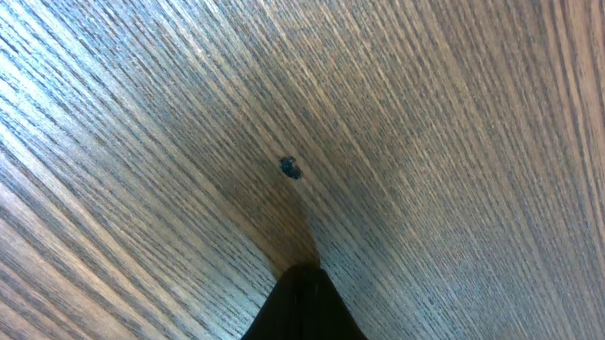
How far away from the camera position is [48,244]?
0.08 meters

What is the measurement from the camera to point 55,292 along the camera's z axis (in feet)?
0.28

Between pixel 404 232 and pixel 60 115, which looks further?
pixel 404 232

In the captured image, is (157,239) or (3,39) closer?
(3,39)

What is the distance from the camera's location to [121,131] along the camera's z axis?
7.5 cm

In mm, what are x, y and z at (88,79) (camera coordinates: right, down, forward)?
(-46, -20, 70)

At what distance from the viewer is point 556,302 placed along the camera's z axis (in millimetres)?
119

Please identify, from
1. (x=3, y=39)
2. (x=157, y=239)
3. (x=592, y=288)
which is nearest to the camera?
(x=3, y=39)

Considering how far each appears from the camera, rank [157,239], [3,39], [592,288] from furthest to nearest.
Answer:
1. [592,288]
2. [157,239]
3. [3,39]

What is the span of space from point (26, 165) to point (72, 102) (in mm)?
19

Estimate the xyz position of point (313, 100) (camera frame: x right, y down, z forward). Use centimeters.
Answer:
(0.3, -1.7, 7.9)

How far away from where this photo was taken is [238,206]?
8.6 centimetres

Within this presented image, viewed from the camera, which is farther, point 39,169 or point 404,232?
point 404,232

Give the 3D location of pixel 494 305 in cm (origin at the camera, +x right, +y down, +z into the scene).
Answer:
(6.9, 4.8, 11.4)

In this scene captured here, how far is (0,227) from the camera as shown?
0.258ft

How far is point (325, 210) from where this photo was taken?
90 mm

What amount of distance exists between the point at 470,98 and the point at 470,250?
0.05 metres

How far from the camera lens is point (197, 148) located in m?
0.08

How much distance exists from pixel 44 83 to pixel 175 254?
50 millimetres

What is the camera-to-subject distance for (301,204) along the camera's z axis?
3.47 inches

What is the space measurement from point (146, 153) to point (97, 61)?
2.2 cm

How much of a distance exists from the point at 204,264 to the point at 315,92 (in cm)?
5.6

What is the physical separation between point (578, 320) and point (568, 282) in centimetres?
2.3
